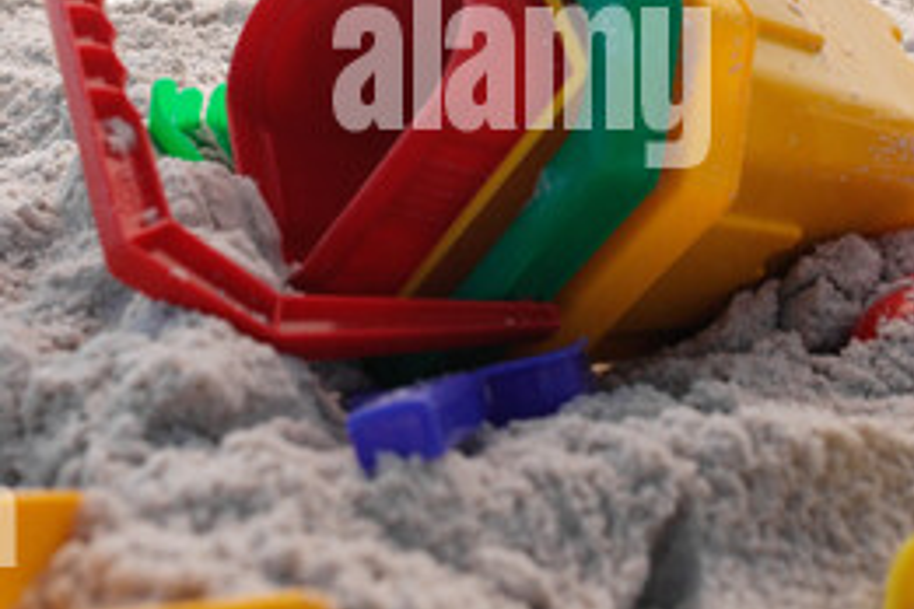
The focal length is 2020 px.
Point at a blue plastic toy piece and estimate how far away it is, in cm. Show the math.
Pixel: (467, 407)
Edges: (351, 439), (590, 369)
Apparent size = √((590 - 351)² + (439 - 369)²) = 249 px
Physical size ≈ 7.4 cm
Depth = focal length × physical size / apparent size = 2020 × 7.4 / 249 = 60.0 cm
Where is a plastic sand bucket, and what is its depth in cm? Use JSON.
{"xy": [761, 113], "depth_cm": 68.6}
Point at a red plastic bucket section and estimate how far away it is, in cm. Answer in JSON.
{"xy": [302, 64], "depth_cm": 74.7}
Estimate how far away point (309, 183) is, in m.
0.761
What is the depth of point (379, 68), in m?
0.758
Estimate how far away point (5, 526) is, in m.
0.533
